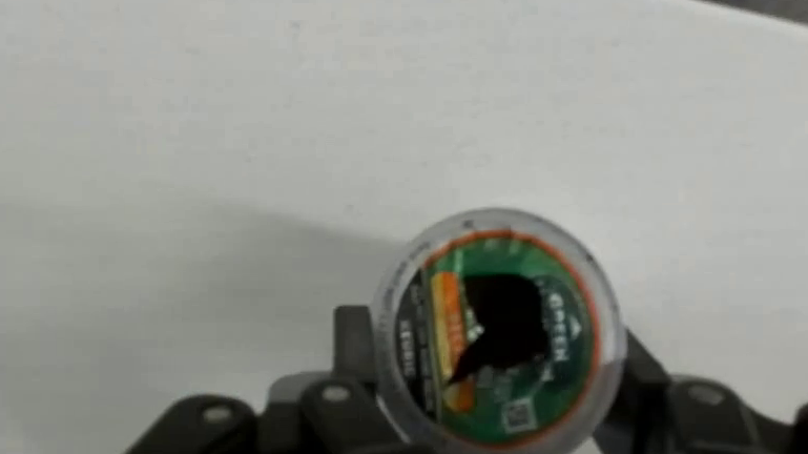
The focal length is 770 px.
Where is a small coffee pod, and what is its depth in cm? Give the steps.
Location: (524, 396)
Opposite edges: (395, 269), (602, 417)
Size in pixels = √((602 − 395)² + (417 − 269)²) = 254 px
Physical size ≈ 4.8 cm
Distance = focal length × physical size / size in pixels = 770 × 4.8 / 254 = 14.6 cm
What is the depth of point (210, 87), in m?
0.202
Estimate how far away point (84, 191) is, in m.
0.217
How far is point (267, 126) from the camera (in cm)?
20.1
